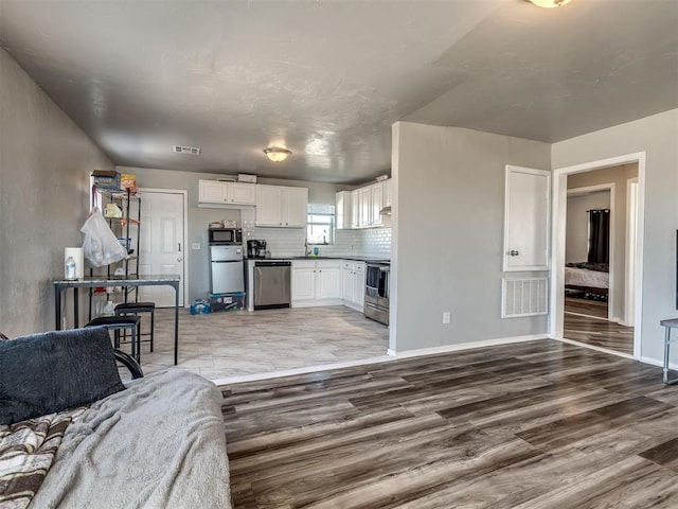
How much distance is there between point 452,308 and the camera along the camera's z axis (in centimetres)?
405

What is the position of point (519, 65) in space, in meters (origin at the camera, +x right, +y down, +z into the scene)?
(1.25, -1.31, 2.53)

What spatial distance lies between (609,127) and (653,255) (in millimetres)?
1407

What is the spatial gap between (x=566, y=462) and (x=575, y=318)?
15.1 feet

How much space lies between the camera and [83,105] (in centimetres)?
329

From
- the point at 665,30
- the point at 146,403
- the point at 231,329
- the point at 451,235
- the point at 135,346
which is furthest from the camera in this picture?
the point at 231,329

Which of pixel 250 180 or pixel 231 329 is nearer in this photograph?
pixel 231 329

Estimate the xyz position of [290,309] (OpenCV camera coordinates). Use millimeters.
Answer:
(-850, 962, 6438)

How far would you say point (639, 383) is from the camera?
305 cm

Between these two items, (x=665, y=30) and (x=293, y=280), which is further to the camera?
(x=293, y=280)

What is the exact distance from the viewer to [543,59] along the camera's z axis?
2.46 metres

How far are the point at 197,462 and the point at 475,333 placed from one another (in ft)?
12.0

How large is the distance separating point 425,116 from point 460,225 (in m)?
1.26

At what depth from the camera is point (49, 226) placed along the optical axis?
3.07 m

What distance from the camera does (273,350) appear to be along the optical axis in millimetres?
3916

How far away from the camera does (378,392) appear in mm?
2820

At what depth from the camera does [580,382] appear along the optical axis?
3.07m

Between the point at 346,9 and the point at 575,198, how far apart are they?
354 inches

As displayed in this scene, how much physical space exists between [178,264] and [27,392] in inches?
204

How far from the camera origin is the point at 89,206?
4.36 metres

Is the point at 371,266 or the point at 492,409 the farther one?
the point at 371,266

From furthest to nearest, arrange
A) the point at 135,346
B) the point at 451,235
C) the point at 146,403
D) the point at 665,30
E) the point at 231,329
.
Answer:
the point at 231,329 → the point at 451,235 → the point at 135,346 → the point at 665,30 → the point at 146,403

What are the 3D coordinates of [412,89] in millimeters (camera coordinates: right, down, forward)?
(592, -1325, 2938)
